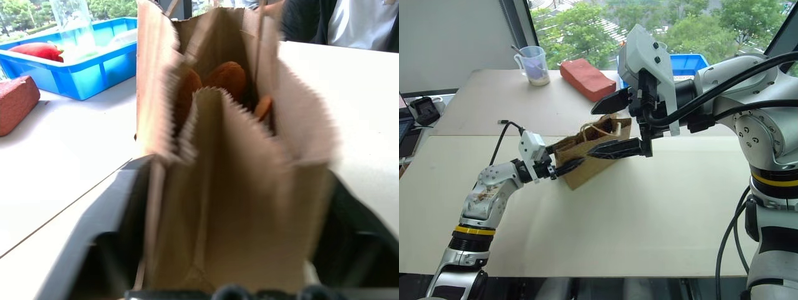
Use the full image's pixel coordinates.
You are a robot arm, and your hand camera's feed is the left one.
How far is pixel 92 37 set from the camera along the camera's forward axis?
1.608 feet

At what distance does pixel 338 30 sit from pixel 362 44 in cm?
9.4

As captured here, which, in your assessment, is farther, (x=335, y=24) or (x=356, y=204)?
(x=335, y=24)

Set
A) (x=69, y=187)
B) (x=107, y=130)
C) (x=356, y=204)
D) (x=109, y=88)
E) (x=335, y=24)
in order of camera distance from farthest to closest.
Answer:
(x=335, y=24), (x=109, y=88), (x=107, y=130), (x=69, y=187), (x=356, y=204)

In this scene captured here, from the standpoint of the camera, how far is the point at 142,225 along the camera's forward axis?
0.223 feet

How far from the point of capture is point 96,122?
0.347 metres

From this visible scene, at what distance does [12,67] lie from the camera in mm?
438

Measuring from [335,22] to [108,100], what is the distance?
2.687ft

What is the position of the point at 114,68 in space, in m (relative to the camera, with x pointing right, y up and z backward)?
(-0.147, 0.142, -0.422)

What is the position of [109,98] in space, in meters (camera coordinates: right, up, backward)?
(-0.149, 0.087, -0.408)

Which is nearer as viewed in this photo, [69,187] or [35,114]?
[69,187]

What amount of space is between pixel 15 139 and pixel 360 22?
3.299ft

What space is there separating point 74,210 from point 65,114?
213 millimetres

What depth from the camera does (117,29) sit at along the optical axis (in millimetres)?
612

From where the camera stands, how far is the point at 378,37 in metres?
0.813

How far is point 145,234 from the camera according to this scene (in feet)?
0.226

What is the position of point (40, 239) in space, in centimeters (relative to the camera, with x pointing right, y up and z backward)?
(-12.3, -6.8, -18.8)

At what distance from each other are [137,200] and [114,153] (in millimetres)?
228

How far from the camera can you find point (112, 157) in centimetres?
27.3

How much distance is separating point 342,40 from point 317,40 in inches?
3.18

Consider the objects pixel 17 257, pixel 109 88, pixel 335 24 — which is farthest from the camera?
pixel 335 24

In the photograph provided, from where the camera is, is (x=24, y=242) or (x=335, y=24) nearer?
(x=24, y=242)

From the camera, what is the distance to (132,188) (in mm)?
67
